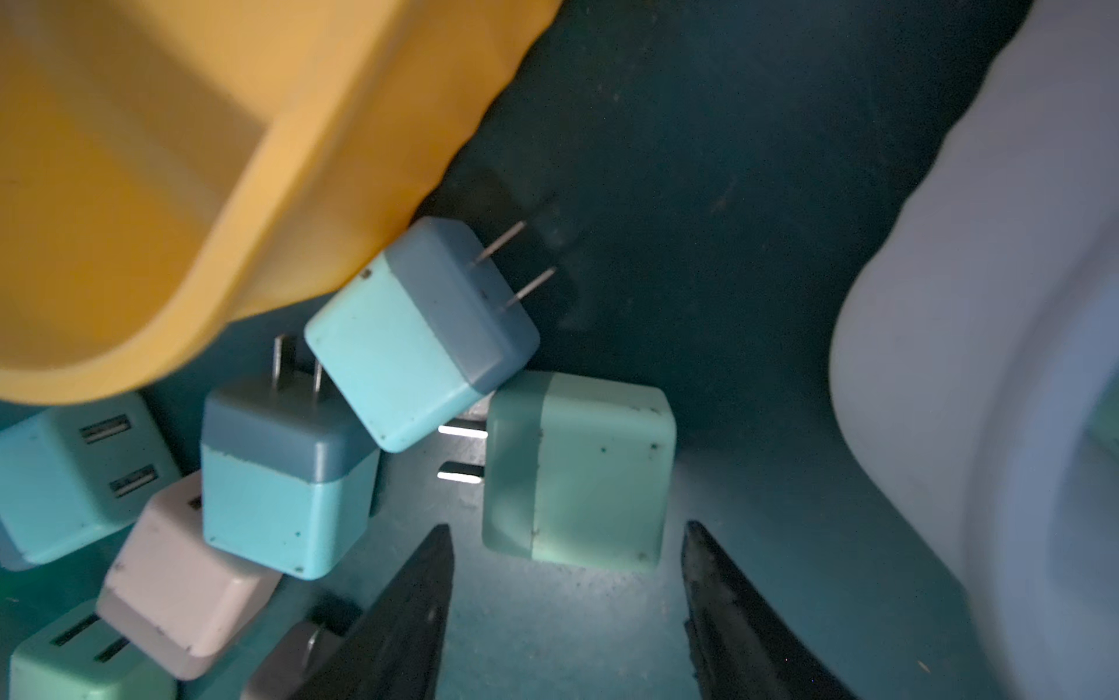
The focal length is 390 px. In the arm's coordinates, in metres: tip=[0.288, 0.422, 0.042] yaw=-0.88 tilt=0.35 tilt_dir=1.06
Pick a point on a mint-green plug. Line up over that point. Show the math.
Mint-green plug: at (578, 473)
Spot straight below the gripper: (579, 556)
Offset right in the picture ≈ 0.000 m
Offset up in the picture ≈ 0.020 m
Picture right, in the arm's axes = (cos(yaw), sin(yaw)) = (cos(-0.88), sin(-0.88)) = (0.637, -0.771)
Picture up, in the arm's axes = (-sin(yaw), cos(yaw)) = (0.771, 0.637)
Move = offset right × picture right + offset up × picture up = 0.000 × (0.637, -0.771) + 0.020 × (0.771, 0.637) = (0.015, 0.013) m
Target = tip + move = (0.288, 0.422) + (0.015, 0.013) = (0.303, 0.435) m
Distance to move = √(0.015² + 0.013²) = 0.01985 m
Lined up to begin with (within 0.02 m)? 0.01985 < 0.02, so yes
